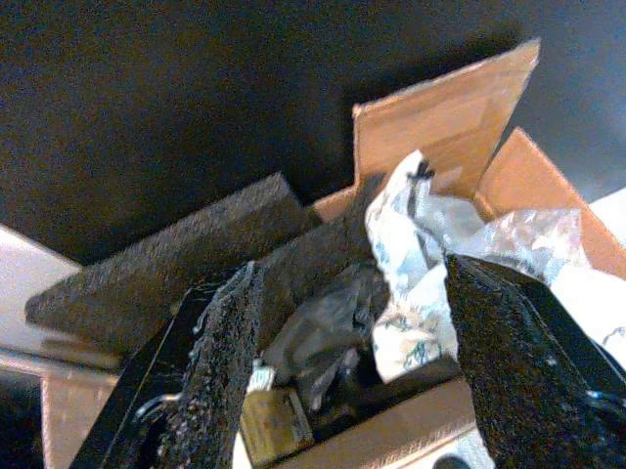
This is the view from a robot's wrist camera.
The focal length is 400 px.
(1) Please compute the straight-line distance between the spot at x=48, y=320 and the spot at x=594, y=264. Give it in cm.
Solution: 44.8 cm
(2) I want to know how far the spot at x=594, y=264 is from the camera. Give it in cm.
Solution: 32.1 cm
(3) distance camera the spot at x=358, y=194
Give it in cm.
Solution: 34.5 cm
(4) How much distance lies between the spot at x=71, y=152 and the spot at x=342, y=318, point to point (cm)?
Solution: 23.0 cm
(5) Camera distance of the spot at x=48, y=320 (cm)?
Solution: 31.7 cm
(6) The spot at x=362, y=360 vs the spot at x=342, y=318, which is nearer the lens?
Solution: the spot at x=342, y=318
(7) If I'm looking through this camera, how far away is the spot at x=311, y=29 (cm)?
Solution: 21.9 cm
